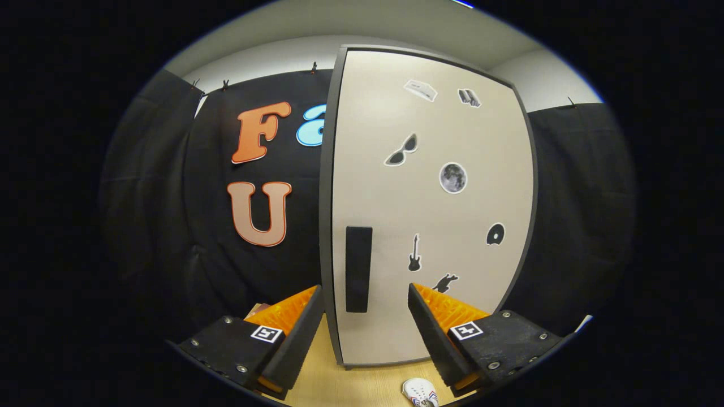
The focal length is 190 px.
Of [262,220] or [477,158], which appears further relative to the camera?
[262,220]

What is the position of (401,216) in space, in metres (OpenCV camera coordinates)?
(0.042, 0.008, 0.228)

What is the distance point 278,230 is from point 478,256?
2.245ft

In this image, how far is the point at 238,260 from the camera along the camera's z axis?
0.673 meters

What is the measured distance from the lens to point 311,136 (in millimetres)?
673

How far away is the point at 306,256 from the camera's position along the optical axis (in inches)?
27.37

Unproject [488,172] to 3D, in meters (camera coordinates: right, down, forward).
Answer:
(0.182, -0.066, 0.228)

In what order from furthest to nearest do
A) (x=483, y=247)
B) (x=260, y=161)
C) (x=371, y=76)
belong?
1. (x=260, y=161)
2. (x=483, y=247)
3. (x=371, y=76)

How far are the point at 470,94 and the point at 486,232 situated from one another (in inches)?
10.37

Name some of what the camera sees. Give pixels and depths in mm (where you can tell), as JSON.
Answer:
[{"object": "shoe cabinet door", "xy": [430, 215], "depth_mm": 230}, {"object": "white shoe", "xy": [419, 392]}, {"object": "dark handle", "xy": [358, 269], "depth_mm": 215}]

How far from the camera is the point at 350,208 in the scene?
223 millimetres

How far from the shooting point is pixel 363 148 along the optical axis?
216 millimetres

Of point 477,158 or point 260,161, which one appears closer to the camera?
point 477,158

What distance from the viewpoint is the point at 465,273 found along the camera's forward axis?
24.6 centimetres

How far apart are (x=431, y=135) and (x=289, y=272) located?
75.8 cm

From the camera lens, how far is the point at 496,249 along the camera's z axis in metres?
0.245

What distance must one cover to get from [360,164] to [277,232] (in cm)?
60.0

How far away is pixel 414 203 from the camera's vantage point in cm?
22.7
